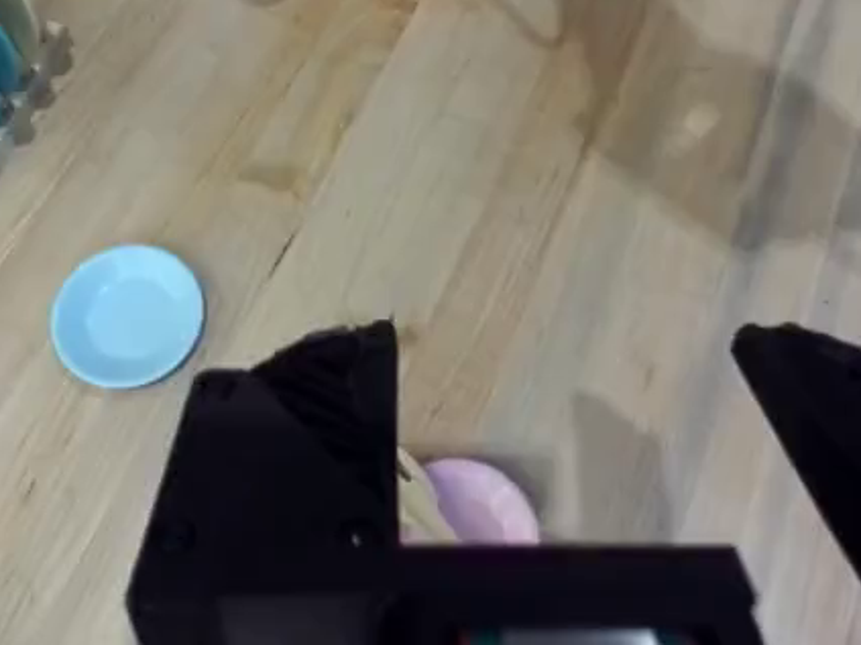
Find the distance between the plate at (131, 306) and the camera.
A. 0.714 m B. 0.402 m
B.
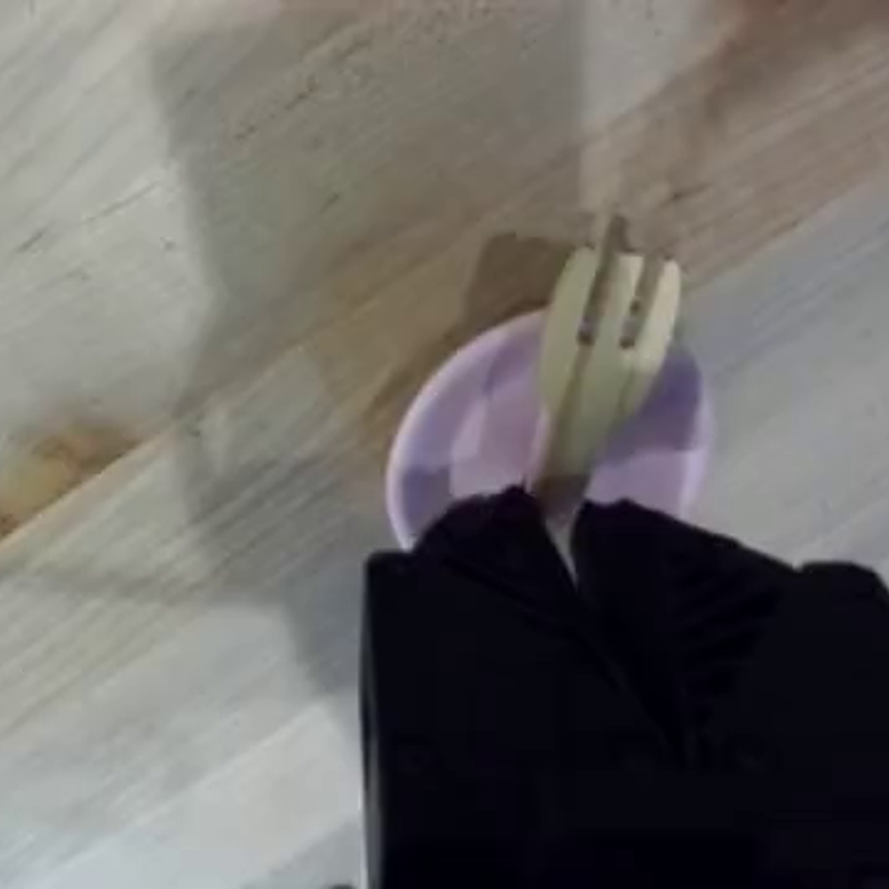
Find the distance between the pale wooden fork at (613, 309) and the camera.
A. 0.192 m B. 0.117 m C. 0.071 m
A.
